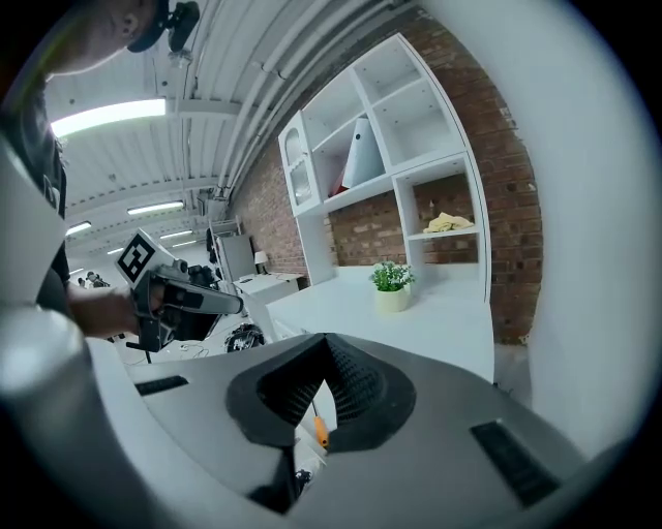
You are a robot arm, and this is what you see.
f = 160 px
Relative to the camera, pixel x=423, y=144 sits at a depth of 22.9 in.
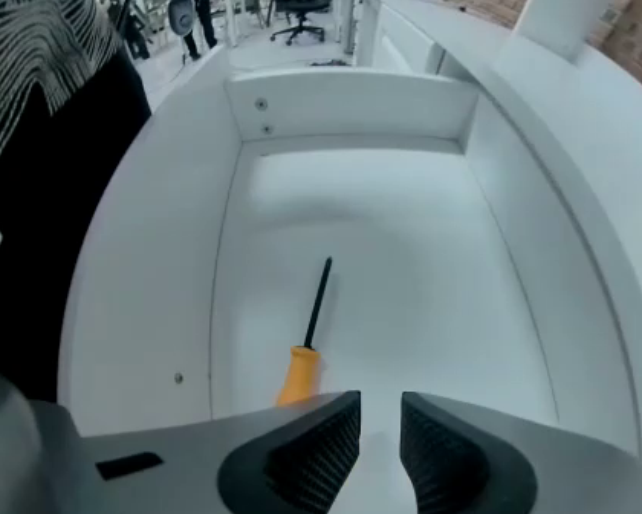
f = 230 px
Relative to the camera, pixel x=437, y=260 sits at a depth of 7.5 in.
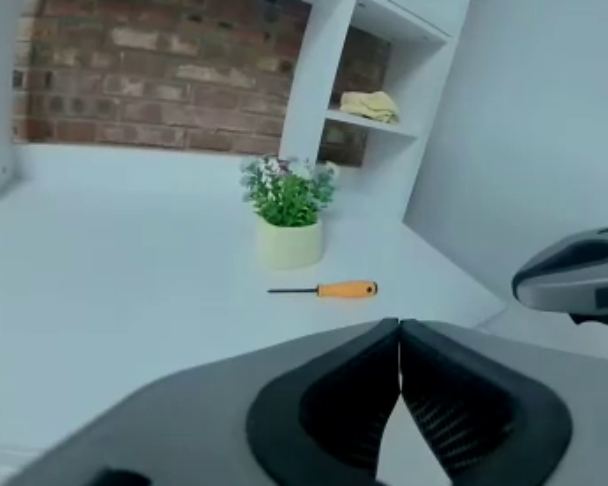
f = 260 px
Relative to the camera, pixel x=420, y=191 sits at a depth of 40.1 in.
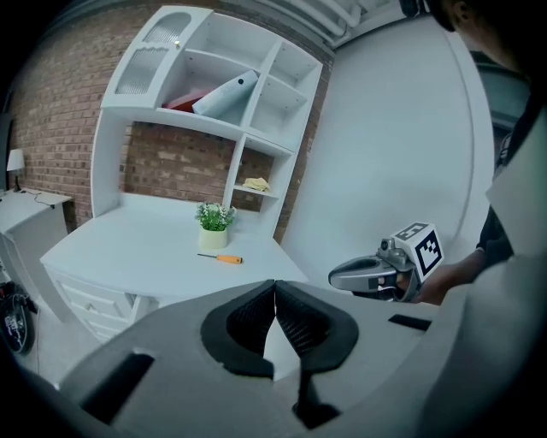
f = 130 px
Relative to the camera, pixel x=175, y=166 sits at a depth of 26.0 in.
